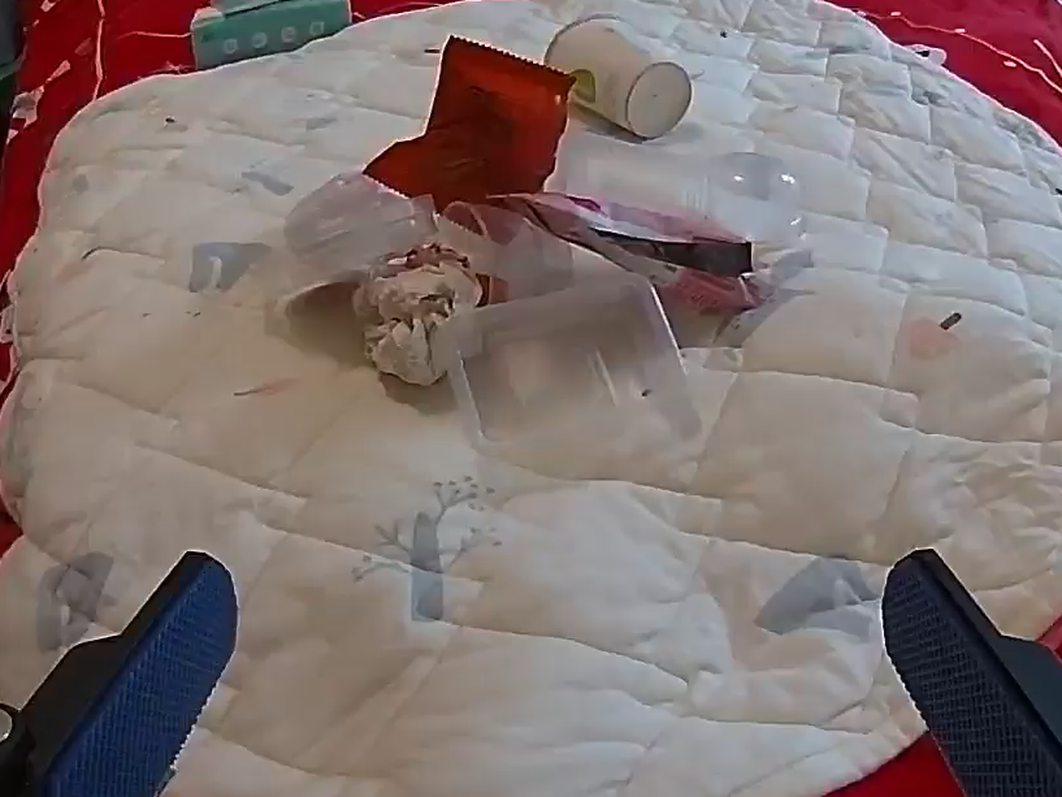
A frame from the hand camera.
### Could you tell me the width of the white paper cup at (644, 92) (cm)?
5.1 centimeters

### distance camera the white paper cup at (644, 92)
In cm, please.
48.4 centimeters

